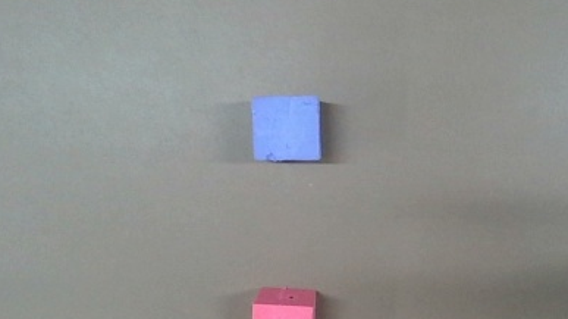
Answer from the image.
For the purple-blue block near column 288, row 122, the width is six centimetres.
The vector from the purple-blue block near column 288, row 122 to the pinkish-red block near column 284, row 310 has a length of eighteen centimetres.
